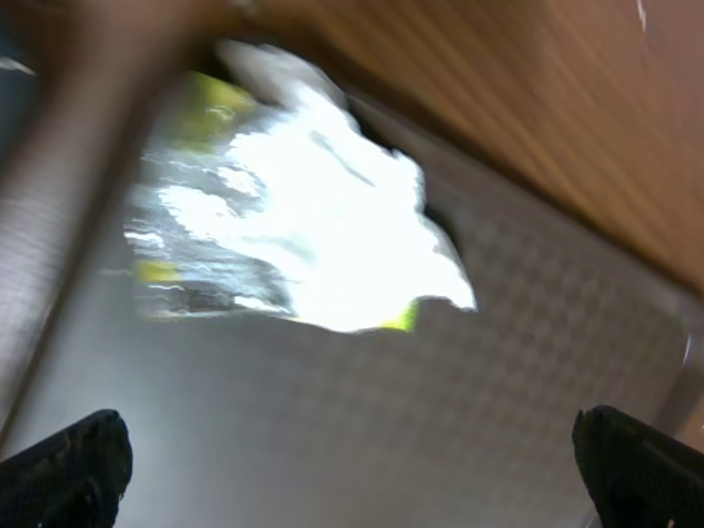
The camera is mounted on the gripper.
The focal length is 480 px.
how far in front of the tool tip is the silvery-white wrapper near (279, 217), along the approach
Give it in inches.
4 inches
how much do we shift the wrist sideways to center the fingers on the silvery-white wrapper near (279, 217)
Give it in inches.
left 1 inch
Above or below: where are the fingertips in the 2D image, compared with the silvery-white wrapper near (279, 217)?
below
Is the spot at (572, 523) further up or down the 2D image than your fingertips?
down
